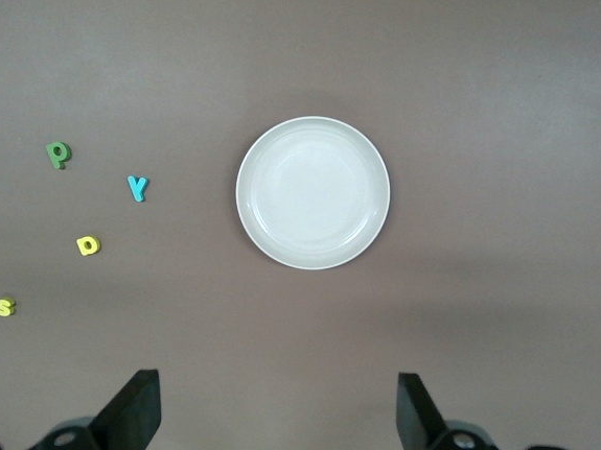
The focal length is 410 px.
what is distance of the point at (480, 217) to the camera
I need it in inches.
21.6
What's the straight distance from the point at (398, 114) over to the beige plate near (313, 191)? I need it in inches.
5.9
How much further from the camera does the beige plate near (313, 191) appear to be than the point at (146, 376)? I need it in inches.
15.7
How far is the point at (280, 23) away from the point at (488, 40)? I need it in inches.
10.4
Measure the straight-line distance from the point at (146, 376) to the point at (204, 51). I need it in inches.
18.4
